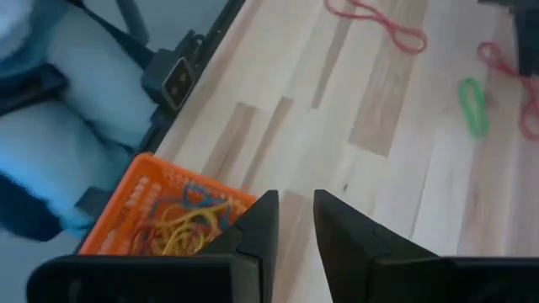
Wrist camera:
> How far should the hand move laterally to line up with the small square orange plastic bin at (x=171, y=209), in cm?
11cm to the left
> After a 30cm push forward along its pointing axis, is the end effector still shy of the small square orange plastic bin at (x=171, y=209)?
no
> How far is the small square orange plastic bin at (x=171, y=209) from the tool's pointing line, up or down, in the wrist camera image, in cm?
9cm down
